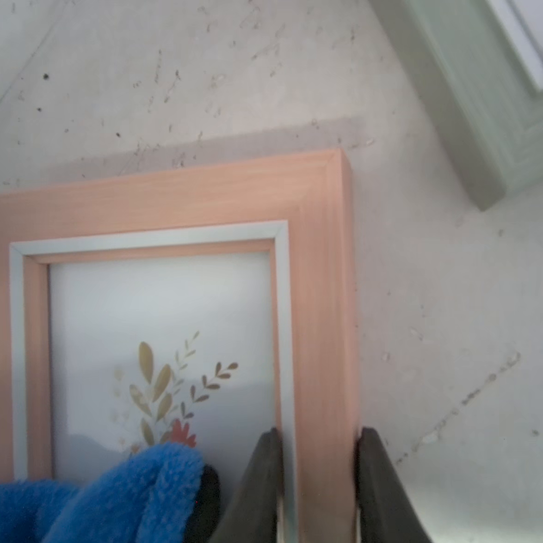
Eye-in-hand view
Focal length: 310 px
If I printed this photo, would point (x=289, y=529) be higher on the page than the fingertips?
No.
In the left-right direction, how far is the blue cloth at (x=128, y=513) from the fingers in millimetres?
Left by 59mm.
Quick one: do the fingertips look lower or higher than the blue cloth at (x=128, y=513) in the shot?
Higher.
